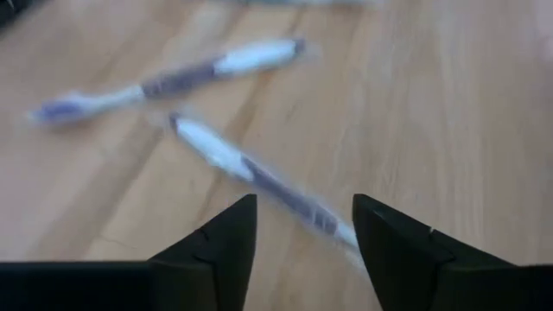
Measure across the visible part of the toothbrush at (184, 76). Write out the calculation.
Physical span ≈ 20.5 cm
Edges: (29, 119), (305, 44)
Span in pixels = sqrt((305 - 29)^2 + (119 - 44)^2) = 286 px
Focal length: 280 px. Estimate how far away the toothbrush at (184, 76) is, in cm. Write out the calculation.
Distance from the camera = focal length * physical span / span in pixels = 280 * 20.5 / 286 = 20.1 cm
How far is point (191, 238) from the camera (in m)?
0.068
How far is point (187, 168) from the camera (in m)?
0.166
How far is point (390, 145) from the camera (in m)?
0.173
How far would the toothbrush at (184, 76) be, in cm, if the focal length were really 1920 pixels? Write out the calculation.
Distance from the camera = focal length * physical span / span in pixels = 1920 * 20.5 / 286 = 137.6 cm
